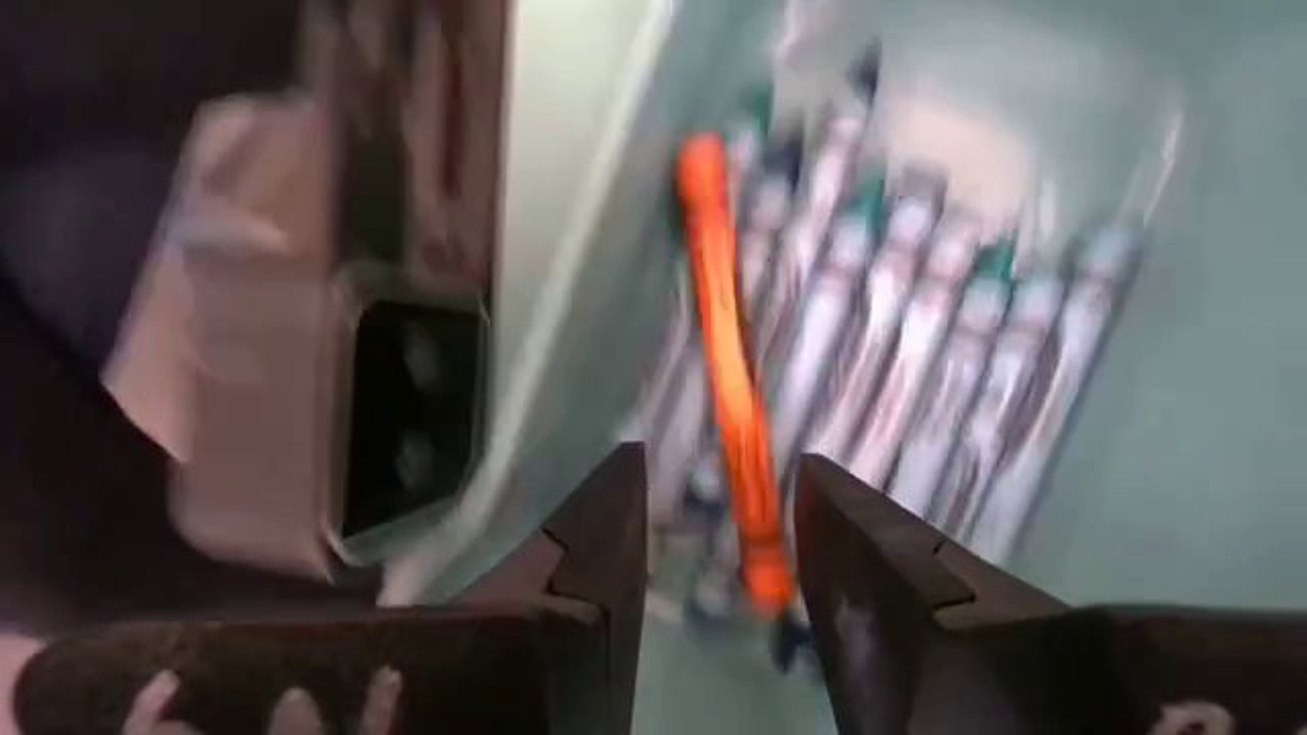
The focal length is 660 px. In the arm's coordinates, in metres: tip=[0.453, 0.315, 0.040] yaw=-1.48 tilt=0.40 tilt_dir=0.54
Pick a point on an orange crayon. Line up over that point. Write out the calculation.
Orange crayon: pixel (730, 454)
Spot straight below the gripper: (724, 474)
Offset right in the image ≈ 0.001 m
Offset up in the image ≈ 0.004 m
Image right, in the arm's axes = (cos(yaw), sin(yaw)) = (cos(-1.48), sin(-1.48)) = (0.091, -0.996)
Image up, in the arm's axes = (-sin(yaw), cos(yaw)) = (0.996, 0.091)
Move = offset right * image right + offset up * image up = 0.001 * (0.091, -0.996) + 0.004 * (0.996, 0.091) = (0.004, -0.001) m
Target = tip + move = (0.453, 0.315) + (0.004, -0.001) = (0.457, 0.314) m
Length of the move = sqrt(0.004^2 + (-0.001)^2) = 0.004 m
Lined up already (within 0.02 m)? 0.004 < 0.02, so yes
